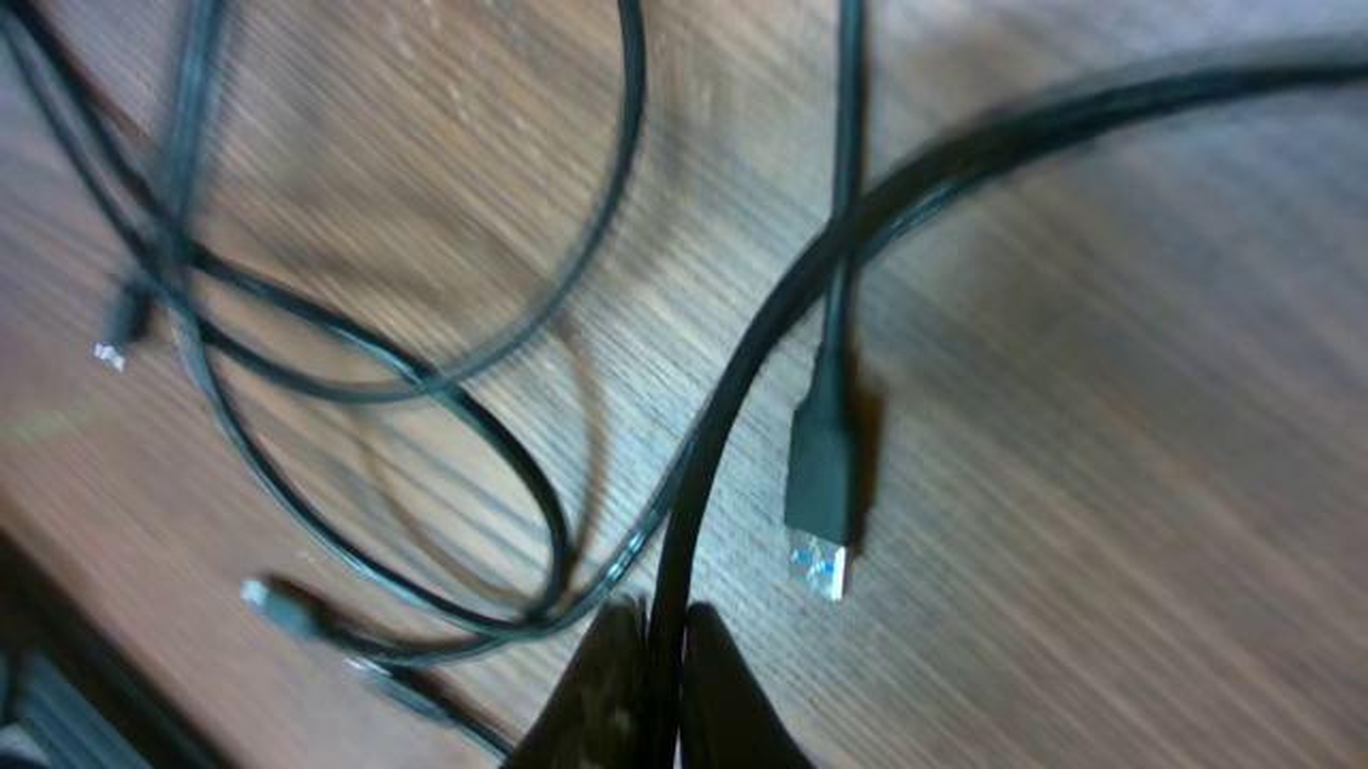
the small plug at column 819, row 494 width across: 0.012 meters.
